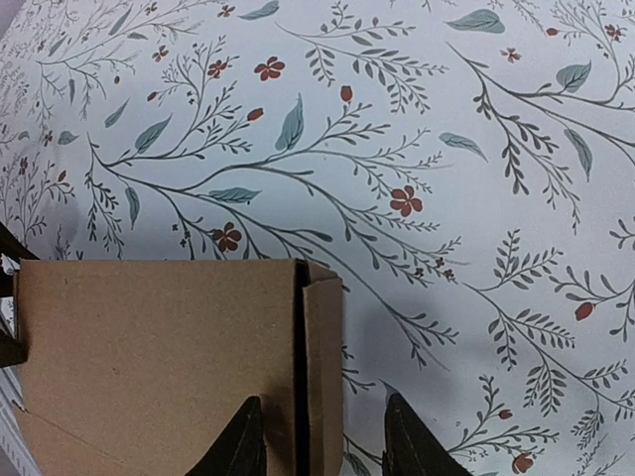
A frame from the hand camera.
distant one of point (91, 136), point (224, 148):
point (91, 136)
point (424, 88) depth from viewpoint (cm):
15.1
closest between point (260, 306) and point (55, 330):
point (260, 306)
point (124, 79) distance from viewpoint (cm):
20.1
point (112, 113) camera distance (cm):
19.9
